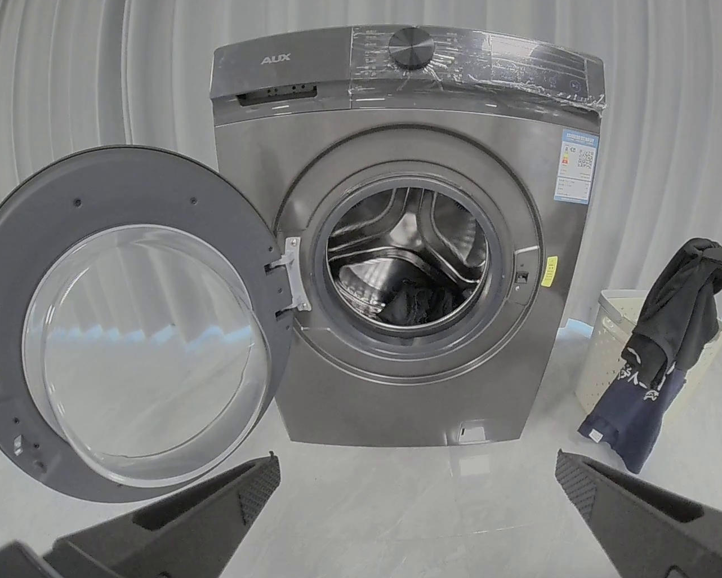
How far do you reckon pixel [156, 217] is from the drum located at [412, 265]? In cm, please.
~58.8 cm
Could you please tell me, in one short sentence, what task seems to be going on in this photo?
Laundry is being loaded into or taken out of a washing machine.
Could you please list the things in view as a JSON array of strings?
["washing machine", "open round door", "metal drum", "dark cloth in the drum", "laundry basket", "dark clothes on the basket", "white curtain", "shiny pale floor", "gripper jaws"]
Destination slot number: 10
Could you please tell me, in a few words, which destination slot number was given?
Slot 10
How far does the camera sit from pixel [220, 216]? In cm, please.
The depth is 35.3 cm.
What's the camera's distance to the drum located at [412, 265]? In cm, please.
Roughly 75.8 cm from the viewpoint.
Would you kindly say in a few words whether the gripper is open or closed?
The gripper is open.
